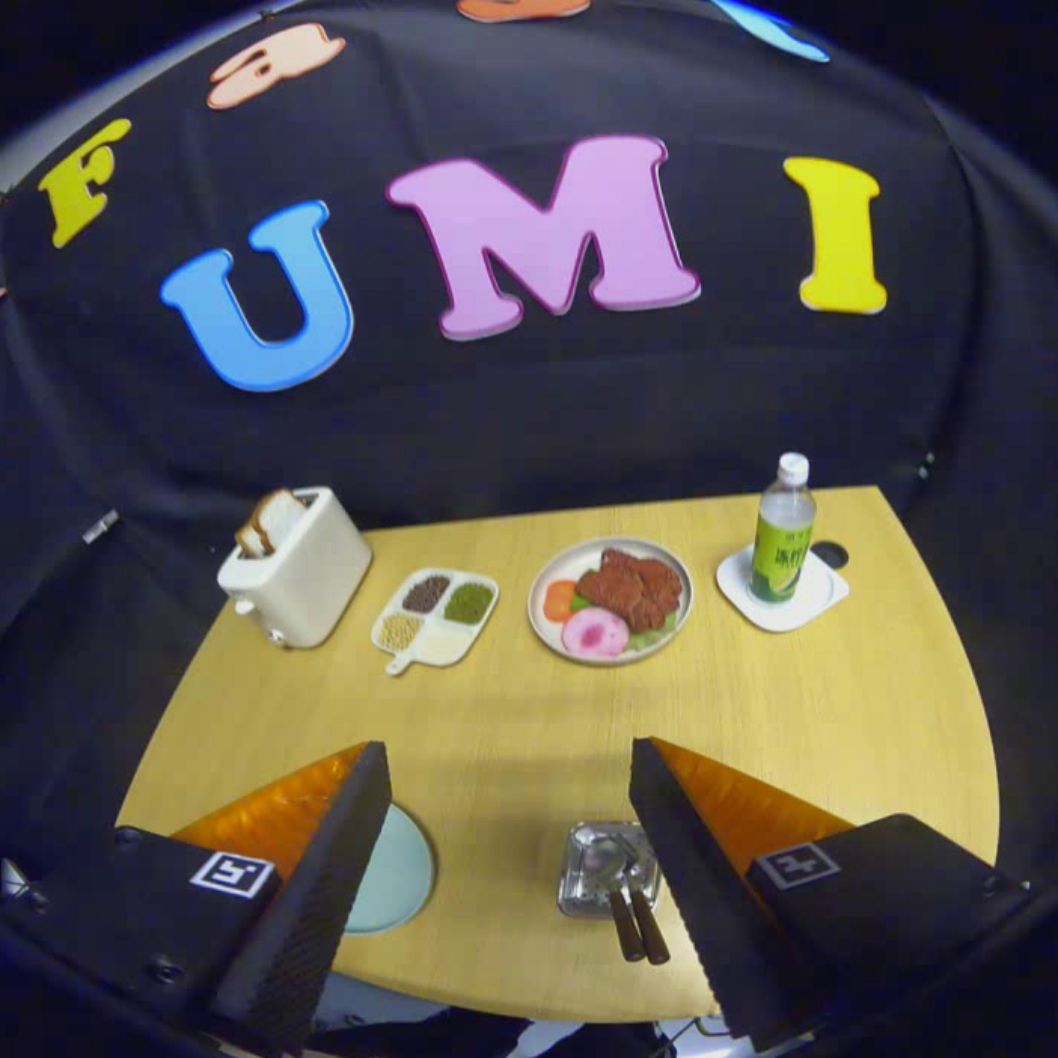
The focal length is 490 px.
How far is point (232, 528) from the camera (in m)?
0.981
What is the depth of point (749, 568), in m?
0.564
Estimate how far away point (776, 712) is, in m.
0.422
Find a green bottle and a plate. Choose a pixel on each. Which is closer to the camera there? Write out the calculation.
Green bottle: pixel (784, 525), depth ≈ 42.5 cm
Plate: pixel (577, 559), depth ≈ 65.8 cm
Depths: 42.5 < 65.8
Closer: green bottle
